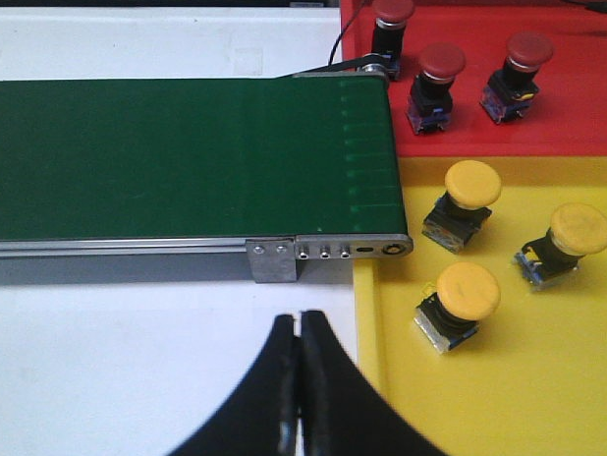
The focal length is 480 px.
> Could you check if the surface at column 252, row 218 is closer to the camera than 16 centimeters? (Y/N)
N
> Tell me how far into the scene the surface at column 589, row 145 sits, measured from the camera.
41.1 centimeters
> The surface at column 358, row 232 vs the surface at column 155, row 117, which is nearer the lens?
the surface at column 358, row 232
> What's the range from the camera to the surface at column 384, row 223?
33.0 centimeters
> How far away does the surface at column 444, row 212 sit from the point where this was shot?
37.1 centimeters
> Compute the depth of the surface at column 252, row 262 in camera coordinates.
35.3 centimeters
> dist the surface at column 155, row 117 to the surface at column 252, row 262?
13.9 centimeters
